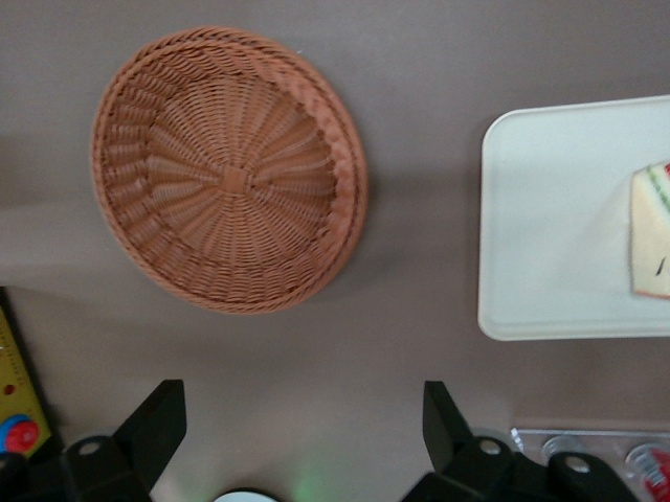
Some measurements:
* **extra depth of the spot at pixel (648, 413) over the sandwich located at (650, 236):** 9.2 centimetres.
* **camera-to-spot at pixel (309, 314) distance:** 52.2 centimetres.
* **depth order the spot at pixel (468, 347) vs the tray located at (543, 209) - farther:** The spot at pixel (468, 347).
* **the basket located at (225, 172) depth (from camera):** 45.1 centimetres.
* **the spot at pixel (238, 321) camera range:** 53.8 centimetres.
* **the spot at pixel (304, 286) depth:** 44.6 centimetres.
